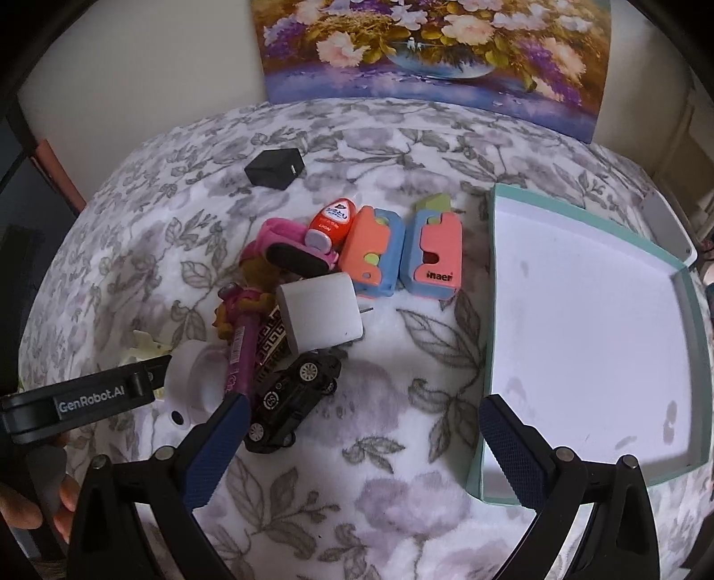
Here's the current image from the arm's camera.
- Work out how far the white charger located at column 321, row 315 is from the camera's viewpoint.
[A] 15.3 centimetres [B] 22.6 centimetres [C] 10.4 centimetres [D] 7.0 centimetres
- A
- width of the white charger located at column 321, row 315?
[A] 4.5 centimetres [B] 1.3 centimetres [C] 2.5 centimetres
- A
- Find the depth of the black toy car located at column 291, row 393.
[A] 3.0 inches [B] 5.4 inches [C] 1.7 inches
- B
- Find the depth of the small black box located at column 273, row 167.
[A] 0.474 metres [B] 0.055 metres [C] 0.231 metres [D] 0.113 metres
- C
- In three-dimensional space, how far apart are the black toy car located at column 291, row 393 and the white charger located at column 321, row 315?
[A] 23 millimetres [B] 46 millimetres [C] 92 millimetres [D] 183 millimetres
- B
